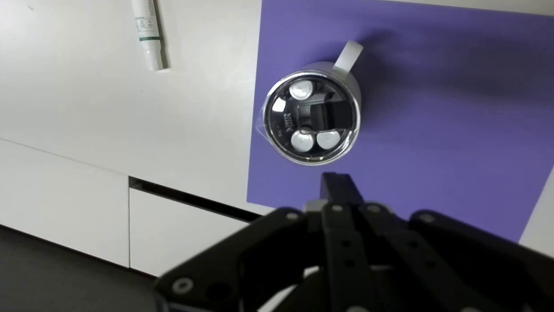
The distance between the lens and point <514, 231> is 0.364 m.
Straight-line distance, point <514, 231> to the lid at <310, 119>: 0.277 m.
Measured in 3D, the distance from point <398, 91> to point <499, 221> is 0.189 m.
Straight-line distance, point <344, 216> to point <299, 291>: 0.042 m.
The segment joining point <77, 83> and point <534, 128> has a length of 0.549 m.
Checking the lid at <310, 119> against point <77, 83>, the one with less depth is the lid at <310, 119>.
